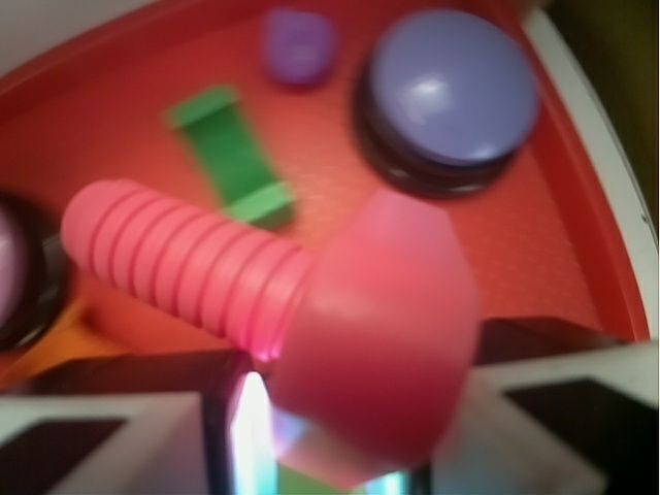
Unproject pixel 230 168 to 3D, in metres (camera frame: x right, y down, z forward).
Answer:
(-0.037, -0.038, 0.153)

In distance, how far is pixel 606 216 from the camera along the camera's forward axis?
5.99 inches

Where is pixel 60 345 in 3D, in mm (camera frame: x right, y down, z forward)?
(-116, 43, 148)

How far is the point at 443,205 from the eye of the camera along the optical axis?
0.554ft

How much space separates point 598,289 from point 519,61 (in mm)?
118

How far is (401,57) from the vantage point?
5.49 inches

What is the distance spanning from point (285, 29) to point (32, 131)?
14.7 cm

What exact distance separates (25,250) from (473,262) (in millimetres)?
212

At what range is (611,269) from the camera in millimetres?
153

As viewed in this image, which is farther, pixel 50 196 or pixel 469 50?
pixel 50 196

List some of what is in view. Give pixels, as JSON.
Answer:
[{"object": "pink button", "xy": [8, 259]}, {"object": "bolt", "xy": [376, 330]}]

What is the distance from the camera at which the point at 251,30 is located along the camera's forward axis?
0.178 m

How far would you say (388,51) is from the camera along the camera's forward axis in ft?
0.460

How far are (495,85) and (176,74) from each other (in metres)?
0.156

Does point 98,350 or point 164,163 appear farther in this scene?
point 164,163

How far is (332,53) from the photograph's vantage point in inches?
6.42

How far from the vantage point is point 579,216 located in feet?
0.524
